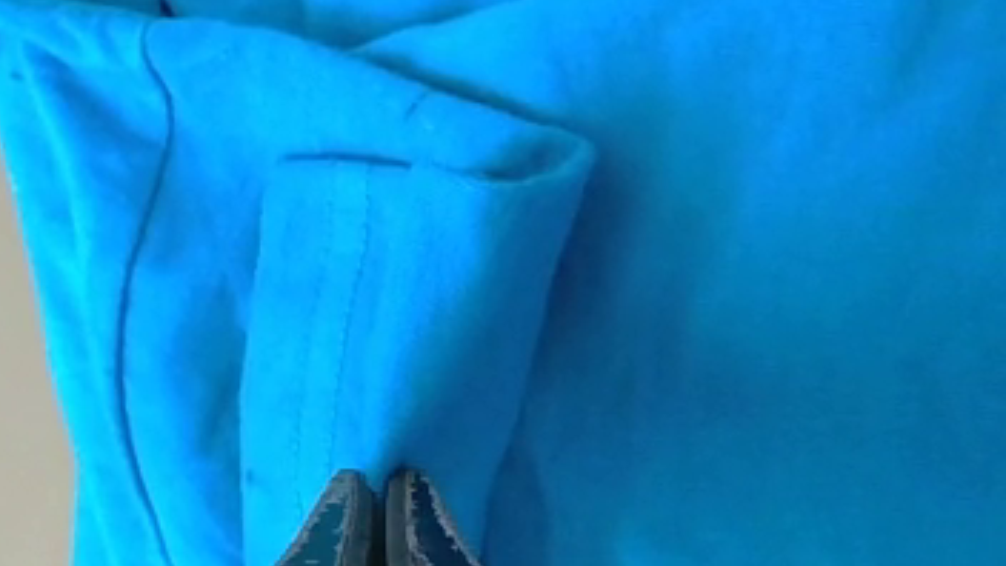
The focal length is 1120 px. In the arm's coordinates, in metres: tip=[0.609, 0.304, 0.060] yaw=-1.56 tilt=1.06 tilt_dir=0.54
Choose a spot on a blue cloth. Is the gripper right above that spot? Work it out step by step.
Blue cloth: at (807, 238)
Where the gripper would land: (489, 475)
Error right in the image ≈ 0.046 m
Error up in the image ≈ 0.034 m
Image right, in the arm's axes = (cos(yaw), sin(yaw)) = (cos(-1.56), sin(-1.56)) = (0.011, -1.000)
Image up, in the arm's axes = (-sin(yaw), cos(yaw)) = (1.000, 0.011)
Move = error right × image right + error up × image up = 0.046 × (0.011, -1.000) + 0.034 × (1.000, 0.011) = (0.035, -0.046) m
Target = tip + move = (0.609, 0.304) + (0.035, -0.046) = (0.644, 0.258) m
Distance to move = √(0.035² + (-0.046)²) = 0.058 m
Lined up (within 0.02 m)? 0.058 ≥ 0.02, so no
